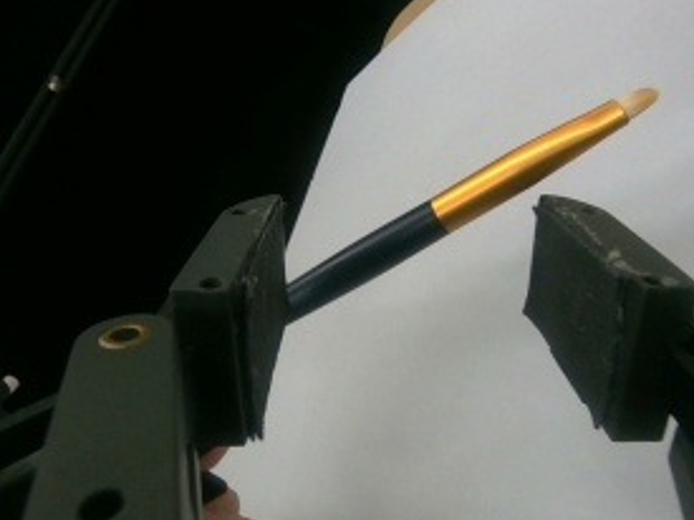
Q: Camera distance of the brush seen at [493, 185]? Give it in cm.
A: Close to 9.6 centimetres.
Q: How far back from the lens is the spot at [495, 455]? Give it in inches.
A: The camera is 7.9 inches from the spot at [495, 455].
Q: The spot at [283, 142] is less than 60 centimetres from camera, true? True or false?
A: false
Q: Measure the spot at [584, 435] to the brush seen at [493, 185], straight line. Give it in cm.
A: Just about 11.3 centimetres.
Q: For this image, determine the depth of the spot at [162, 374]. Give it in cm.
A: About 6.8 centimetres.
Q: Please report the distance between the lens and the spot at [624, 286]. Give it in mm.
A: About 74 millimetres from the camera.
